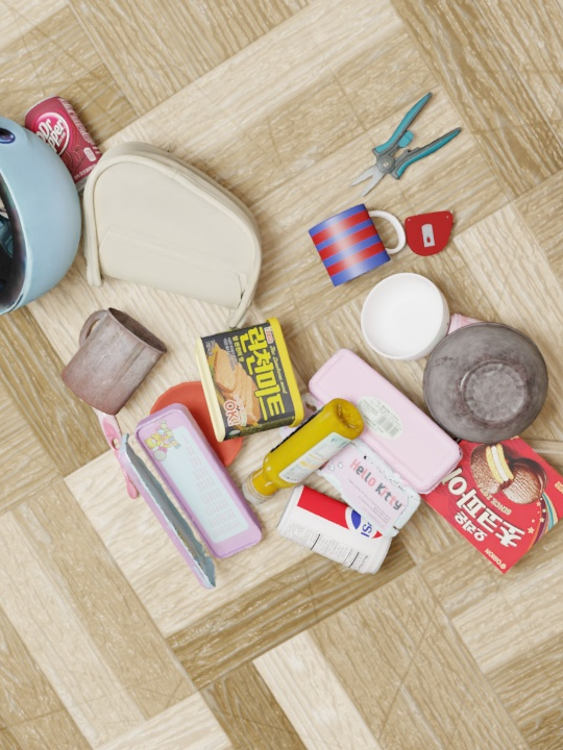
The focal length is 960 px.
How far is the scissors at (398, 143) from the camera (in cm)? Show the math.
Edges: (364, 196), (446, 133)
Physical size across the line of sight ≈ 12.6 cm
Size in the image = √((446 - 364)² + (196 - 133)²) = 103 px
Depth = focal length × physical size / size in the image = 960 × 12.6 / 103 = 117.4 cm
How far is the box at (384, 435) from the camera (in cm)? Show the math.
Edges: (312, 376), (437, 486)
Physical size across the line of sight ≈ 20.1 cm
Size in the image = √((437 - 312)² + (486 - 376)²) = 167 px
Depth = focal length × physical size / size in the image = 960 × 20.1 / 167 = 115.5 cm
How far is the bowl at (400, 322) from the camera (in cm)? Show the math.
Edges: (360, 316), (450, 316)
Physical size across the line of sight ≈ 10.8 cm
Size in the image = 450 - 360 = 90 px
Depth = focal length × physical size / size in the image = 960 × 10.8 / 90 = 115.2 cm
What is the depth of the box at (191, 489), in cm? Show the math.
Edges: (150, 414), (238, 553)
Physical size across the line of sight ≈ 19.8 cm
Size in the image = √((238 - 150)² + (553 - 414)²) = 165 px
Depth = focal length × physical size / size in the image = 960 × 19.8 / 165 = 115.2 cm
